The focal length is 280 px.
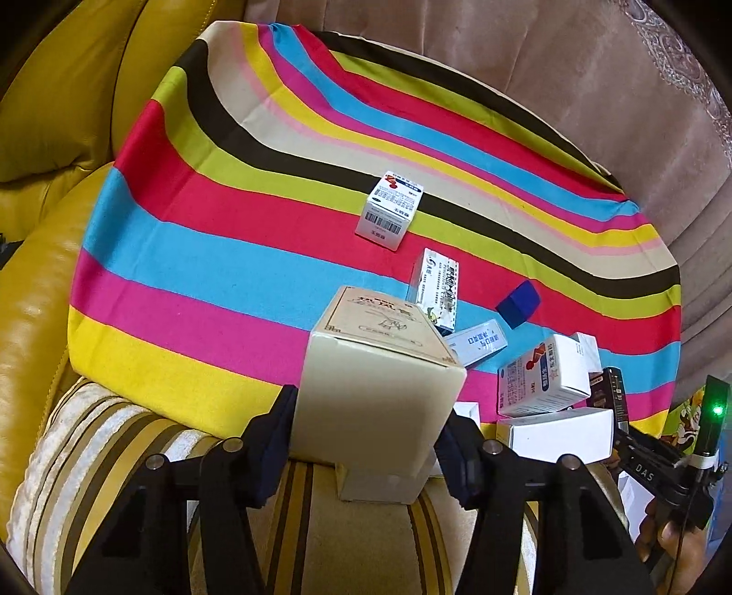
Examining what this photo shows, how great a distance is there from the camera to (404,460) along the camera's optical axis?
0.083m

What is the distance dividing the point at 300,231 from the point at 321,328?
0.179m

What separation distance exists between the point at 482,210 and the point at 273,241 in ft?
0.914

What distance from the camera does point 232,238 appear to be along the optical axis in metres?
0.213

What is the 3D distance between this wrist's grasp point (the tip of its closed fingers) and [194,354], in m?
0.114

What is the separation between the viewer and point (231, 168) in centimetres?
24.5

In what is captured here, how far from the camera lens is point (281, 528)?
9.2 cm

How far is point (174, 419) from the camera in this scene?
0.137 m

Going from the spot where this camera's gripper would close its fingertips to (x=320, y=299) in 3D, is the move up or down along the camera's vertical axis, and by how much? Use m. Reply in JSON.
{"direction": "up", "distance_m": 0.046}

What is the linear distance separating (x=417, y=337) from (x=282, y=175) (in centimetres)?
25.8

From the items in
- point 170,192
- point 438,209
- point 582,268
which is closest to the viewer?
point 170,192

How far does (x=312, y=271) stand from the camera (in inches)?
8.51

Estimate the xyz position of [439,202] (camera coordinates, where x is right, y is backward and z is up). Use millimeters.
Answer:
(96, -316, 138)

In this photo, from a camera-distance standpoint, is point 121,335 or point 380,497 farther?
point 121,335

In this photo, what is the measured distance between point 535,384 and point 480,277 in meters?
0.135

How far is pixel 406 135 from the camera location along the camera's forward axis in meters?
0.410

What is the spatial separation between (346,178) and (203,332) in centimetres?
22.5

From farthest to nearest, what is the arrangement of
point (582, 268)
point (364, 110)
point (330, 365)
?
1. point (364, 110)
2. point (582, 268)
3. point (330, 365)

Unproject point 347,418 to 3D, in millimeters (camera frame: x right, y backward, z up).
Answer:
(-4, -80, -30)

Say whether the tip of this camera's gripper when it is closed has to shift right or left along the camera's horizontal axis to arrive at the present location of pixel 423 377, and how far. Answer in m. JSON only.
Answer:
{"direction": "right", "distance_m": 0.018}

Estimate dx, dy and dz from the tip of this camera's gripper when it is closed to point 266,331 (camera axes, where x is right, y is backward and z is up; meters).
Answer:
(-0.064, -0.052, 0.024)

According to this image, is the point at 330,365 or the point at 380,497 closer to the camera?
the point at 330,365

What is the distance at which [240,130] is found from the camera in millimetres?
256

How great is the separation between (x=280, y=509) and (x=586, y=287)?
1.561ft

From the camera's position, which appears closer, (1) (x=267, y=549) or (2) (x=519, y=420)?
(1) (x=267, y=549)

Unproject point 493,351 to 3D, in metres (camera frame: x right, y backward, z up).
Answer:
(0.094, -0.183, -0.025)

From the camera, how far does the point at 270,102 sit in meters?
0.286
